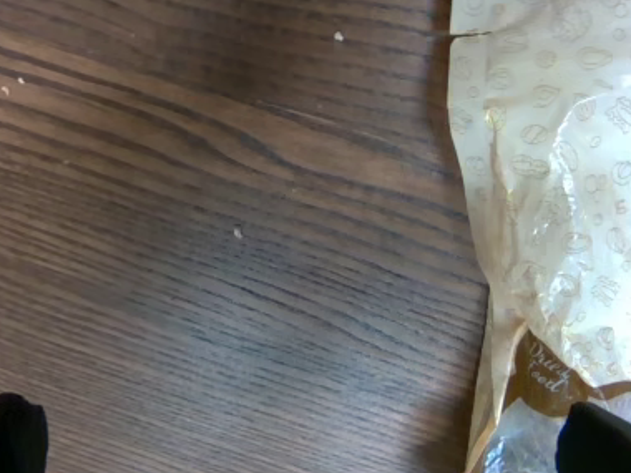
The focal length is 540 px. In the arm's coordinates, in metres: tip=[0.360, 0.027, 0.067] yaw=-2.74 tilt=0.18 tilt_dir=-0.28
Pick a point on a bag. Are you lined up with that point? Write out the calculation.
Bag: at (593, 153)
Spot straight below the gripper: (325, 267)
Offset right in the image ≈ 0.059 m
Offset up in the image ≈ 0.042 m
Image right, in the arm's axes = (cos(yaw), sin(yaw)) = (cos(-2.74), sin(-2.74)) = (-0.920, -0.391)
Image up, in the arm's axes = (-sin(yaw), cos(yaw)) = (0.391, -0.920)
Move = offset right × image right + offset up × image up = 0.059 × (-0.920, -0.391) + 0.042 × (0.391, -0.920) = (-0.038, -0.062) m
Goal = tip + move = (0.360, 0.027) + (-0.038, -0.062) = (0.322, -0.035) m
Distance to move = √((-0.038)² + (-0.062)²) = 0.073 m
Lined up (within 0.02 m)? 0.073 ≥ 0.02, so no
